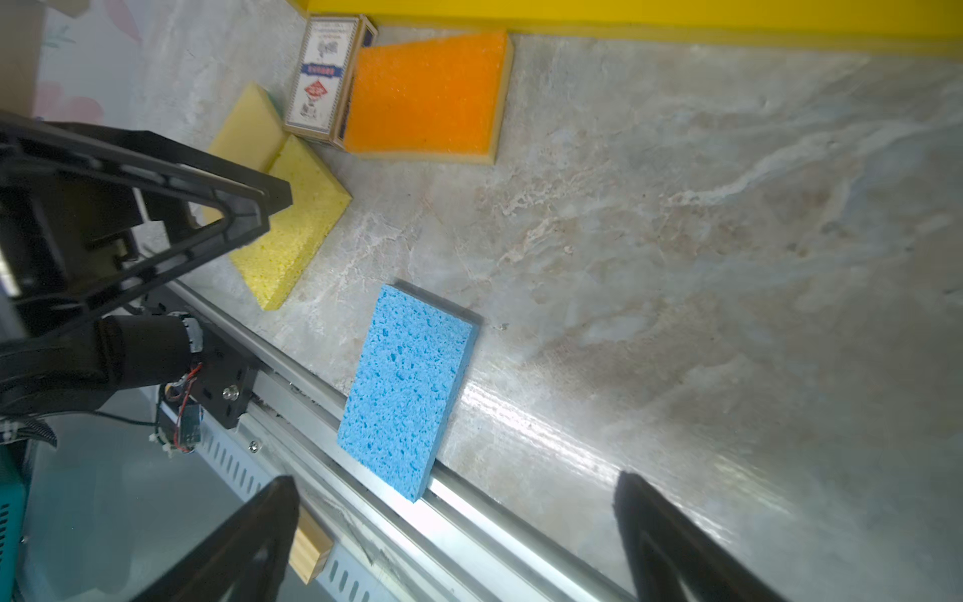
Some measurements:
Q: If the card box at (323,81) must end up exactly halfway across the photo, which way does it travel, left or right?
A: right
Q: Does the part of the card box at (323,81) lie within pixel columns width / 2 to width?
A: no
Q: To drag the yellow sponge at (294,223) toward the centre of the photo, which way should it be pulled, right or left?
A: right
